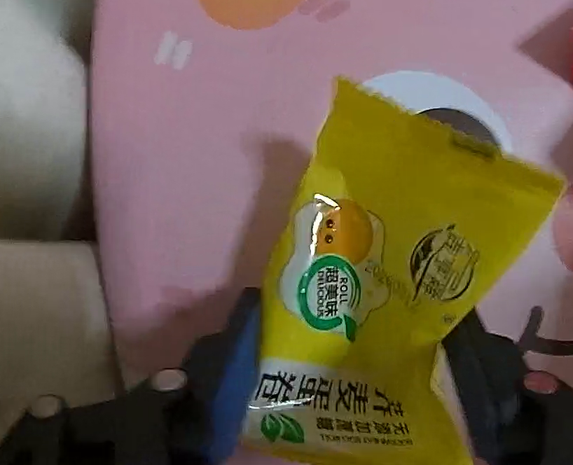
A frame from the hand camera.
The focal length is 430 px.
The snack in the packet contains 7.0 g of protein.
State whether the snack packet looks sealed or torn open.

Sealed

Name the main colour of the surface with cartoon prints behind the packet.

The surface is mainly pink.

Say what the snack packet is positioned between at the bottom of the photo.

Two dark gripper fingers

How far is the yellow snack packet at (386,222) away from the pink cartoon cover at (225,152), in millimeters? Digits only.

51

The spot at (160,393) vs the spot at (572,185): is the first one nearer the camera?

yes

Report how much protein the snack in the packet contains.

The snack contains 7.0 g of protein.

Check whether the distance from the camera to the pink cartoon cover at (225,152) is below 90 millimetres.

no

